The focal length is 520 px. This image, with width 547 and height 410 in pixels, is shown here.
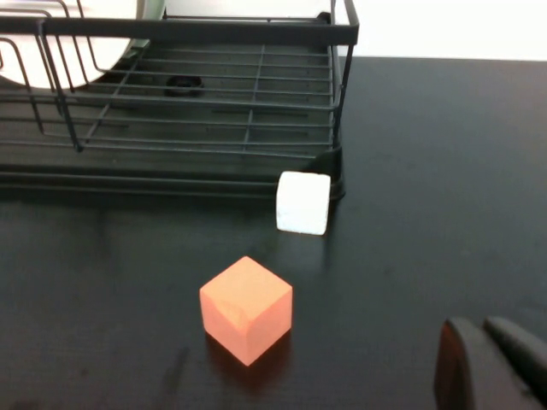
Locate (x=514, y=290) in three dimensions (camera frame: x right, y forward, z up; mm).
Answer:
(154, 332, -48)

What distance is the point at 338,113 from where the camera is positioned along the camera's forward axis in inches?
15.73

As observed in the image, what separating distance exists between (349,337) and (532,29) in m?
0.50

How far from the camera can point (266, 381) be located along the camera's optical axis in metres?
0.28

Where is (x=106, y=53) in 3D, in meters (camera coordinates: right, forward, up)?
(-0.159, 0.502, 0.156)

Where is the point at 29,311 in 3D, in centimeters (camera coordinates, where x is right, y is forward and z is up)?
(-14.6, 31.5, -5.8)

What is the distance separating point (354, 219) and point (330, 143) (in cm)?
7.0

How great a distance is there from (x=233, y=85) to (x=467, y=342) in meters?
0.46

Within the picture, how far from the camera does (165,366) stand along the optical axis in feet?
0.95

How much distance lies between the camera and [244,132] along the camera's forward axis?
45.0 cm

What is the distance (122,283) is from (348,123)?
0.27 m

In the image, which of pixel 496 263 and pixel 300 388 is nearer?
pixel 300 388

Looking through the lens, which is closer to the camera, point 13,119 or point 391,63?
point 13,119

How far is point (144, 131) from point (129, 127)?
0.050ft

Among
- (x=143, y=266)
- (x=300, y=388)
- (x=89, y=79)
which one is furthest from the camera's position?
(x=89, y=79)

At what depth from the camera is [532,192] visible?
1.342ft

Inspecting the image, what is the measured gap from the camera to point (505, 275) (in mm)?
342

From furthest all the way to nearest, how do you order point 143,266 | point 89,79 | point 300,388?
point 89,79 > point 143,266 > point 300,388

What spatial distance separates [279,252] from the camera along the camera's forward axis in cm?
35.7

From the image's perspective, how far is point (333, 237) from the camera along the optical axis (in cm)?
36.8

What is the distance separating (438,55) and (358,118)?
21.3 centimetres

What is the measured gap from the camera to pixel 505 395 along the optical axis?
0.278 feet
